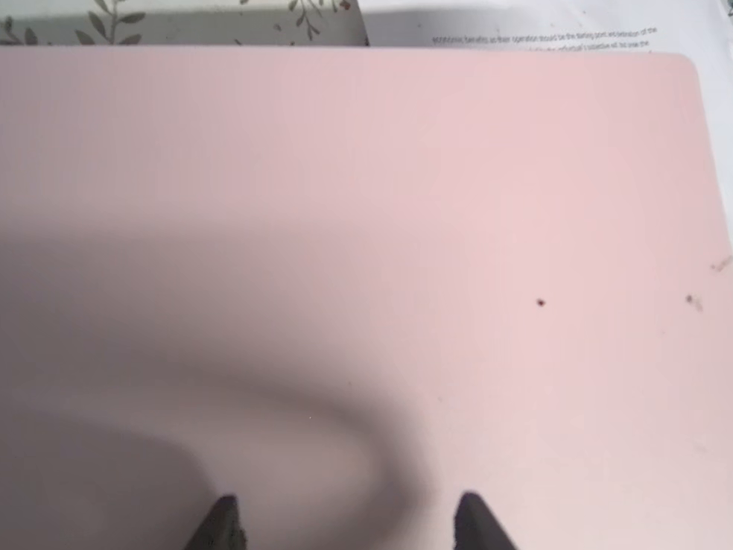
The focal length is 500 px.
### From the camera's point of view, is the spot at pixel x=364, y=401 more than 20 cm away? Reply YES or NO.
NO

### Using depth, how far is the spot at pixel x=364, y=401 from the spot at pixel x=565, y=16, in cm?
20.7

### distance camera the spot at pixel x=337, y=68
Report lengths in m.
0.116

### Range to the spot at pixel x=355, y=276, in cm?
11.0

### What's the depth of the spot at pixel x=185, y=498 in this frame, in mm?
96

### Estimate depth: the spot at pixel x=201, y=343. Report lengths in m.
0.100

